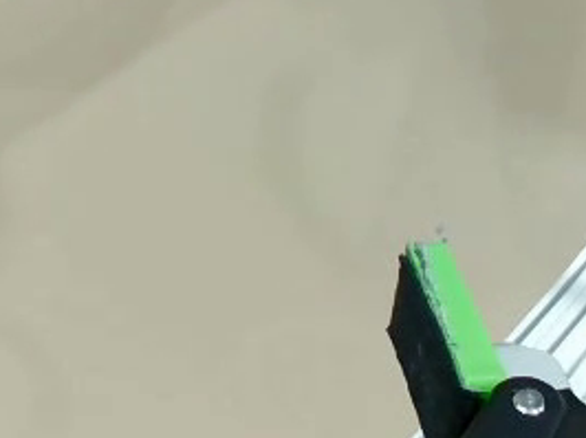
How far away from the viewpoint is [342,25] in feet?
1.57

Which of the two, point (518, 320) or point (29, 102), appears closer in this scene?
point (29, 102)

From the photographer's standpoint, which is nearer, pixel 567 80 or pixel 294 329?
pixel 294 329

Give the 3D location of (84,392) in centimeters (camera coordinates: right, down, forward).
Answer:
(-10.2, 8.9, 38.6)

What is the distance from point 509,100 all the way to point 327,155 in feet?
0.47

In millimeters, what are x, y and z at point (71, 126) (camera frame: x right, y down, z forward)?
(-116, -48, 406)

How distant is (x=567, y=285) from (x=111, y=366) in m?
0.45

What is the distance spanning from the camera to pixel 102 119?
1.355 ft

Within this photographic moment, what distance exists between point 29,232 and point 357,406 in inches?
7.93

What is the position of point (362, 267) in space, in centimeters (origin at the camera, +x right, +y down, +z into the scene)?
(4.0, 2.8, 45.3)

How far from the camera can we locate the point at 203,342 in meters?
0.41

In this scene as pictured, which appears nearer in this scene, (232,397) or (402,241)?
(232,397)

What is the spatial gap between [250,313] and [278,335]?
2.0cm

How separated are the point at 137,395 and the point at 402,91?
0.784 ft

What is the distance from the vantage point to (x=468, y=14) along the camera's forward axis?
1.690 ft

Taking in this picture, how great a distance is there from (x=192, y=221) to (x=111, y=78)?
0.09 meters

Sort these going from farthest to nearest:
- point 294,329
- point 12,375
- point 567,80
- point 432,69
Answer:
point 567,80 > point 432,69 > point 294,329 > point 12,375

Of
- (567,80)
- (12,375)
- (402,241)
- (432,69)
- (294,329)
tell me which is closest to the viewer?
(12,375)

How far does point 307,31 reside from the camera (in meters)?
0.47

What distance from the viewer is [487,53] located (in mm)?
515

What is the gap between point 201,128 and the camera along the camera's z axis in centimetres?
43.3

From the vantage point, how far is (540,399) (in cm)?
10.7

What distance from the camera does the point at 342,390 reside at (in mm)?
436
